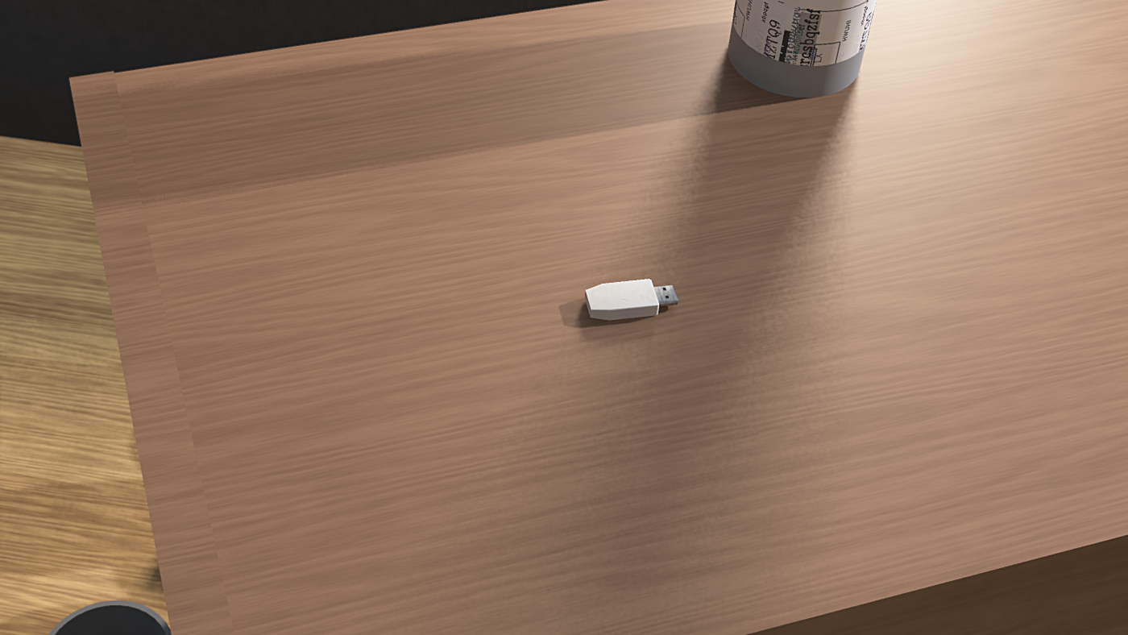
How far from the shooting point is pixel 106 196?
540mm

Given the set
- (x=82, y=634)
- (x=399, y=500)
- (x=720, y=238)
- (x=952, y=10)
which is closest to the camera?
(x=399, y=500)

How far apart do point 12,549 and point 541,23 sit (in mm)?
549

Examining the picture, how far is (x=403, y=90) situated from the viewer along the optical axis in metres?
0.589

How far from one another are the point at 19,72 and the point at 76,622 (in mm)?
672

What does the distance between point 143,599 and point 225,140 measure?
1.559ft

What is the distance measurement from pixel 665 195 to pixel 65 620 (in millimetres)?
442

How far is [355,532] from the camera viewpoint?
1.478ft

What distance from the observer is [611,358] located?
0.502m

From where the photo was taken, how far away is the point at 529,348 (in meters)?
0.503

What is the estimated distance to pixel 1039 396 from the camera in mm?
501

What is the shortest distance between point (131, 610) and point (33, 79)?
2.200 feet

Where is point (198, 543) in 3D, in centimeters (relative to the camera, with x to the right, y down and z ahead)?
(-10.3, 6.3, 44.4)

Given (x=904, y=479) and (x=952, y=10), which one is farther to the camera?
(x=952, y=10)

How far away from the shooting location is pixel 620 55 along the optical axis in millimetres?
612

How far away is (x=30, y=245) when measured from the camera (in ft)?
3.800

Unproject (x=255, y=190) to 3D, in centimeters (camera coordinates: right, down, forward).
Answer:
(-10.7, -4.4, 54.7)

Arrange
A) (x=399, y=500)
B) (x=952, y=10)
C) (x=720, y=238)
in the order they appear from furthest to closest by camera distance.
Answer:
(x=952, y=10), (x=720, y=238), (x=399, y=500)

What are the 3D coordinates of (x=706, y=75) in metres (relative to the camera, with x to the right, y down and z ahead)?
(0.054, -0.093, 0.606)

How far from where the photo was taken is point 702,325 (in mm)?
514

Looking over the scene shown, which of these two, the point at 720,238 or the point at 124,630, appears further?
the point at 124,630

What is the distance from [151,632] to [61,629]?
0.046 m

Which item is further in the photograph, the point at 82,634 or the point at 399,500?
the point at 82,634
